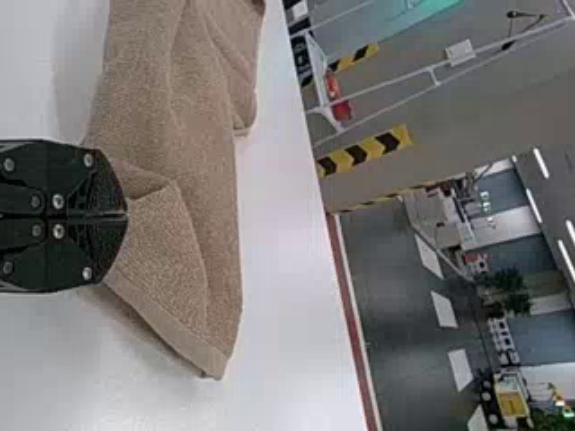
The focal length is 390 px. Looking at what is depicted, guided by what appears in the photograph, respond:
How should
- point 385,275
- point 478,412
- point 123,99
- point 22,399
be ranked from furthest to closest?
point 478,412 > point 385,275 > point 123,99 > point 22,399

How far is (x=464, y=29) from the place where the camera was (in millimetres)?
2166

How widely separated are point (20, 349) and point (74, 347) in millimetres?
28

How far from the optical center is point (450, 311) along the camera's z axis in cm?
746.6

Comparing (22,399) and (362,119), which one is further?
(362,119)

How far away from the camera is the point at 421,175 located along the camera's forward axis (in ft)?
8.68

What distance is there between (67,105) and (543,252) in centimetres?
1523.3

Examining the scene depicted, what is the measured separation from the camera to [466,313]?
9.55 metres

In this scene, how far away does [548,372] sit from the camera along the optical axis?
12397mm

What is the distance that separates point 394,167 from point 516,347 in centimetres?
1307.8

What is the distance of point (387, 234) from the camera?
484.3 cm

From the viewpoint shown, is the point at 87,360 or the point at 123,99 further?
the point at 123,99

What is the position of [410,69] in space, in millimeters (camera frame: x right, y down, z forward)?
(696, -836, 2271)

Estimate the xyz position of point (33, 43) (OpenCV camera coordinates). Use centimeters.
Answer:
(-16.5, -11.2, 23.9)

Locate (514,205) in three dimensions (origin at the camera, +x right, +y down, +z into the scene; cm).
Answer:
(742.6, -32.9, 1334.6)

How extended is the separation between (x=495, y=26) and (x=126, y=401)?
2.46 m

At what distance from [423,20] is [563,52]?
2.441 feet

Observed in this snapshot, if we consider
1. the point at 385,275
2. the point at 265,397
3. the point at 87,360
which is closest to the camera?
the point at 87,360

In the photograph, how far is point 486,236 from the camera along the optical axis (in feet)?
44.68

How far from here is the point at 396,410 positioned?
3161 millimetres

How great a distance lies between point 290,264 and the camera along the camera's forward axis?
445 millimetres

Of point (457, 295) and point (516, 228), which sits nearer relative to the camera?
point (457, 295)

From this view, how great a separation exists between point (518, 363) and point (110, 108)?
15.26 m
